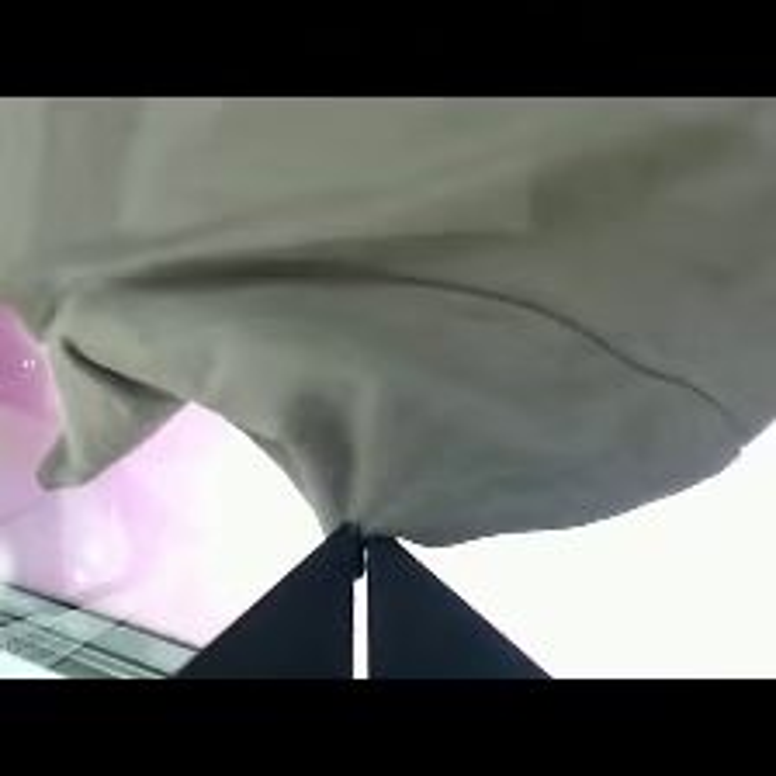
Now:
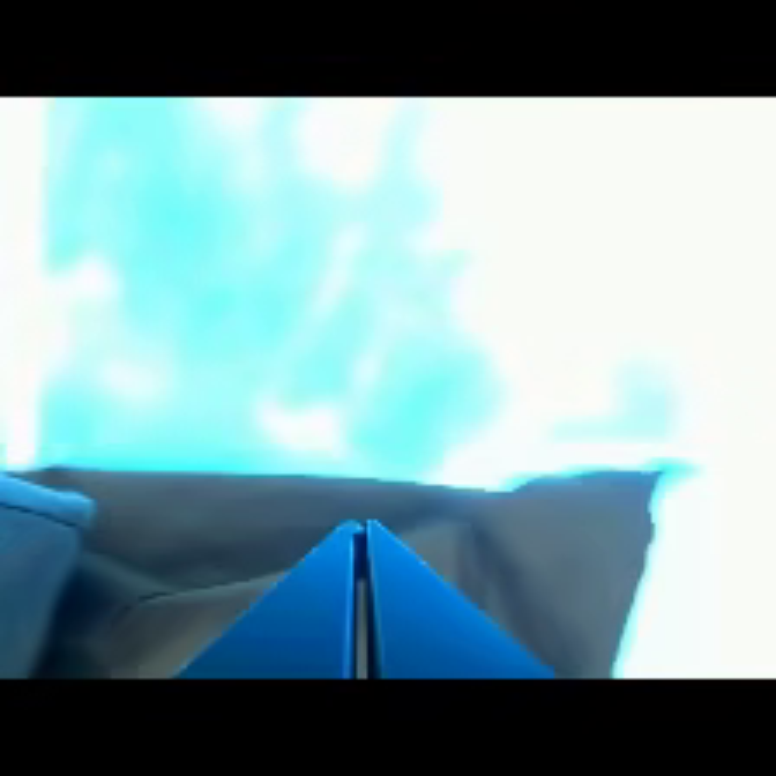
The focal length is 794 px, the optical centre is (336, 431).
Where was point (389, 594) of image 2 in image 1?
on the gripper
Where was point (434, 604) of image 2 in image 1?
on the gripper
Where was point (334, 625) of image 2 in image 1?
on the gripper
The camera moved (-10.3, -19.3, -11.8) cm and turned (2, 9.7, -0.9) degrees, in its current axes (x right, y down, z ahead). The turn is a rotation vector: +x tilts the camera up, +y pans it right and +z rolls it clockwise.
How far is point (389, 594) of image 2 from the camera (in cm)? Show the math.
Match in image 1: it moves with the camera, so can't triangulate
Depth by eye ≈ 12.7 cm
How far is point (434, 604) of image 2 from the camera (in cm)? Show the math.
Match in image 1: it moves with the camera, so can't triangulate
Depth by eye ≈ 12.1 cm
